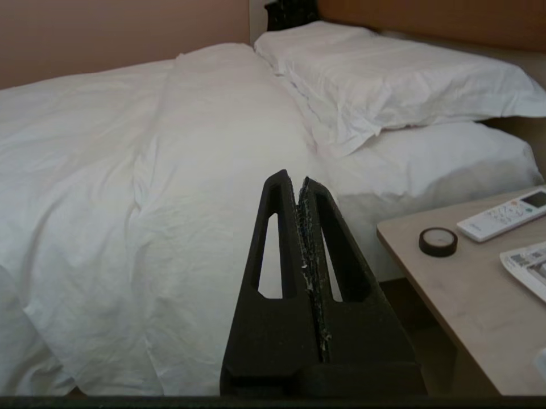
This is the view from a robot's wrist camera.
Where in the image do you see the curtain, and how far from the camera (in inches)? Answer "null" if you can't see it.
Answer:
null
depth from camera for the white remote
Answer "null" if you can't see it.
Answer:
~23.6 in
What distance separates the black tape roll from the camera? Answer "null" if you can't see it.
Answer:
~22.7 in
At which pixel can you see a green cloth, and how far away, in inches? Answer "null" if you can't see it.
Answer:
null
